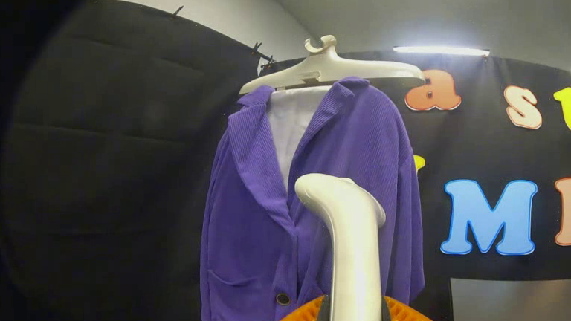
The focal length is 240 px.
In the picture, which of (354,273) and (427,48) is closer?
(354,273)

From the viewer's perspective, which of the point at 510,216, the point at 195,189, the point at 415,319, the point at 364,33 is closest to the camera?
the point at 415,319

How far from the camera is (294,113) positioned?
0.41m

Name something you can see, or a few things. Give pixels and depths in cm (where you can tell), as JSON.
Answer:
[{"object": "pale hanger", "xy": [329, 70]}, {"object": "grey cabinet", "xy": [539, 316], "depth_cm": 14.9}, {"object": "purple corduroy jacket", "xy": [256, 212], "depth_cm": 36.9}, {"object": "cream garment steamer", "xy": [353, 272], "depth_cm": 11.2}]

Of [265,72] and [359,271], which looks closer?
[359,271]

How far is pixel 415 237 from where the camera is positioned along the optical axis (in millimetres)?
293

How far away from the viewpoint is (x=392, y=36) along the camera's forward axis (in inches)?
101.58

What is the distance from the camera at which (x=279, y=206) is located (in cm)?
34.6

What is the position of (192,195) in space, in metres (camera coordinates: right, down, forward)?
(-0.395, 0.146, 0.958)

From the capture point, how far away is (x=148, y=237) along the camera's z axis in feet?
2.56

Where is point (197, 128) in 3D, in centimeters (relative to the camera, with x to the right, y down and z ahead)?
(-38.9, -16.3, 100.9)

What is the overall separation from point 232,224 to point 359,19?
3056mm

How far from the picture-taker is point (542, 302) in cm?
18.3

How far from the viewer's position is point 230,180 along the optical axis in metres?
0.41

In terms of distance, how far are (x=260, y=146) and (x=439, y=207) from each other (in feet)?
2.23

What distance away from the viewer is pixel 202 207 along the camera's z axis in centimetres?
98.1

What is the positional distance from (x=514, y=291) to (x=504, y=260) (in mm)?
356

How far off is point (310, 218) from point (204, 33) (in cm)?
120.8
